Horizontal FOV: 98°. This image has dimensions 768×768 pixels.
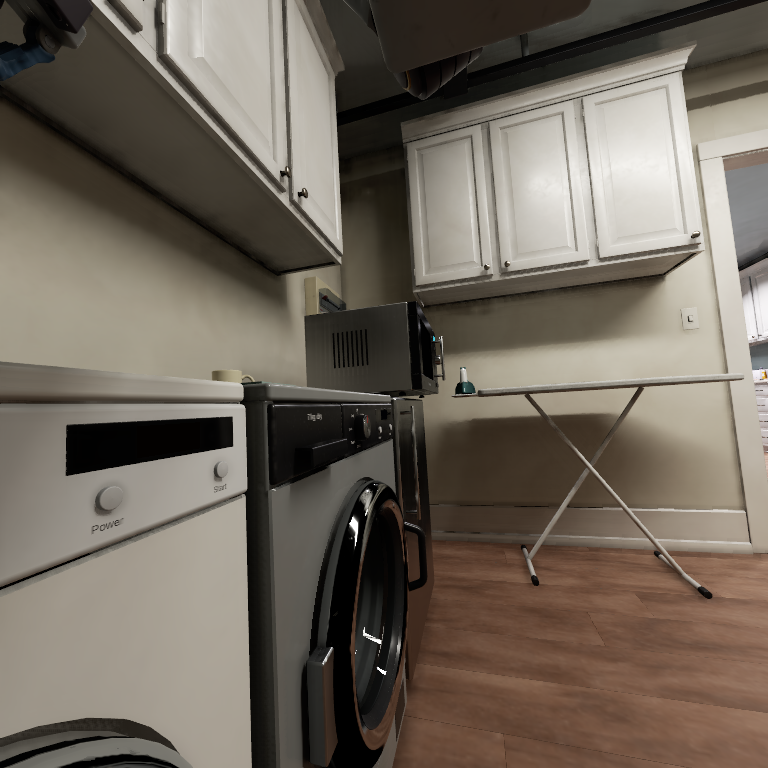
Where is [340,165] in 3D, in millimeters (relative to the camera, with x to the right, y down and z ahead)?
(-311, -1562, 2384)

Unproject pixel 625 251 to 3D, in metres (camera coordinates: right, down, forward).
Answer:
(1.146, -0.629, 1.583)

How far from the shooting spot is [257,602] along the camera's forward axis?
0.378 metres

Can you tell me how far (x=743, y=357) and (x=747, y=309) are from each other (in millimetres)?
4196

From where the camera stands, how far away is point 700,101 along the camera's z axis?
183.2 centimetres

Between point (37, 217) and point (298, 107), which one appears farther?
point (298, 107)

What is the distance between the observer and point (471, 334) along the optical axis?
207.8 centimetres

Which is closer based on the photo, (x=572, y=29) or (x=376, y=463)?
(x=376, y=463)

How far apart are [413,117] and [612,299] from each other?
1.625 metres

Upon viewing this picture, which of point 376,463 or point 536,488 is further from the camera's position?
point 536,488

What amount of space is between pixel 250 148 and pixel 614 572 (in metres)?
2.143

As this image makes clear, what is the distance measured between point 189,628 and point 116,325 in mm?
804

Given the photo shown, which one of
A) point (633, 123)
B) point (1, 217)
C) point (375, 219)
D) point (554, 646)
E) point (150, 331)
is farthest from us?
point (375, 219)

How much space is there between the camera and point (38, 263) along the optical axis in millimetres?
678

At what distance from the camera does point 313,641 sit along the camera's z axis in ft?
1.531

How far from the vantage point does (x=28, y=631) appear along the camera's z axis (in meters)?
0.188

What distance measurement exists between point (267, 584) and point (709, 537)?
2288mm

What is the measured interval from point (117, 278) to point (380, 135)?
2.031 m

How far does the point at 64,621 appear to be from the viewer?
0.205m

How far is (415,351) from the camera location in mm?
1019

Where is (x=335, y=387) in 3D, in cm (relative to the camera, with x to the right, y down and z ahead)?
(-15.7, 1.1, 108.1)

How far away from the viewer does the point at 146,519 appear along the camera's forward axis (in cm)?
25.5

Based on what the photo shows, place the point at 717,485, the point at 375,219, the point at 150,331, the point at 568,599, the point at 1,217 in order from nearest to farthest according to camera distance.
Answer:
the point at 1,217
the point at 150,331
the point at 568,599
the point at 717,485
the point at 375,219
